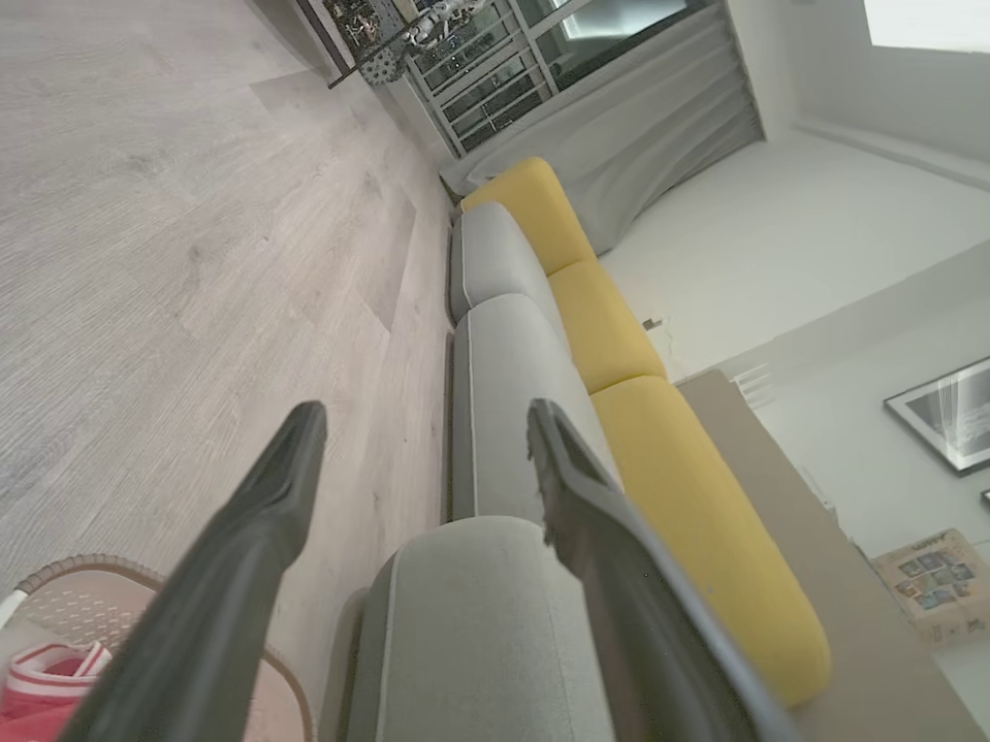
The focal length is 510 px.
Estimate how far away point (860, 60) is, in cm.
264.5
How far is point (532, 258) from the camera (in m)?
2.50
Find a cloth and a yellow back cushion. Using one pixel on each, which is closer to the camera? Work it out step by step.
Cloth: at (55, 671), depth ≈ 36.8 cm
Yellow back cushion: at (683, 490), depth ≈ 153.7 cm
Compare the depths: 36.8 < 153.7
Answer: cloth
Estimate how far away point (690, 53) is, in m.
3.17
